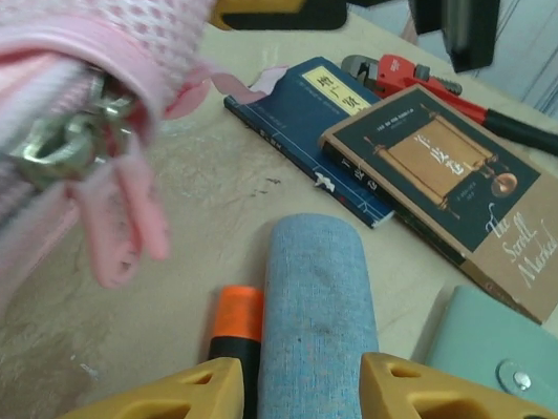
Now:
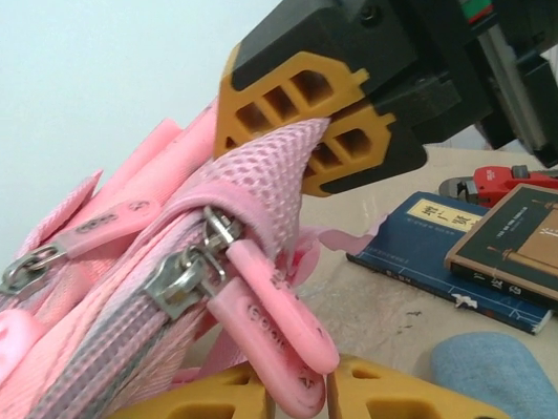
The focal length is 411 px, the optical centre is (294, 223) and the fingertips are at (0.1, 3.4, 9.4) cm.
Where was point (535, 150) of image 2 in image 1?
[453, 49]
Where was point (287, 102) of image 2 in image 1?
out of view
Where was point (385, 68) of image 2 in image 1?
out of view
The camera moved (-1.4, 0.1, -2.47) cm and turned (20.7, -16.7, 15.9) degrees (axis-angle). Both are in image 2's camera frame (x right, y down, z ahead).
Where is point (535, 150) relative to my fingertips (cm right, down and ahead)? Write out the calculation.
In image 1: (453, 49)
Lens distortion: too large to triangulate
Estimated depth ~ 12.2 cm
Right of the camera = (x - centre x) * depth / focal length = (535 - 294) * 12.2 / 411 = 7.2 cm
Down from the camera = (y - centre y) * depth / focal length = (150 - 223) * 12.2 / 411 = -2.2 cm
From the fingertips = (right, down, depth) - fingertips = (7.2, -2.2, 12.2) - (0.1, 3.4, 9.4) = (7.1, -5.6, 2.8) cm
Between the fingers? no
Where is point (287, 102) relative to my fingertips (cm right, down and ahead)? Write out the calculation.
In image 1: out of view, so can't triangulate
Estimated depth ~ 12.1 cm
Right of the camera = (x - centre x) * depth / focal length = (287 - 294) * 12.1 / 411 = -0.2 cm
Down from the camera = (y - centre y) * depth / focal length = (102 - 223) * 12.1 / 411 = -3.6 cm
From the fingertips = (right, down, depth) - fingertips = (-0.2, -3.6, 12.1) - (0.1, 3.4, 9.4) = (-0.3, -7.0, 2.7) cm
Between the fingers? no
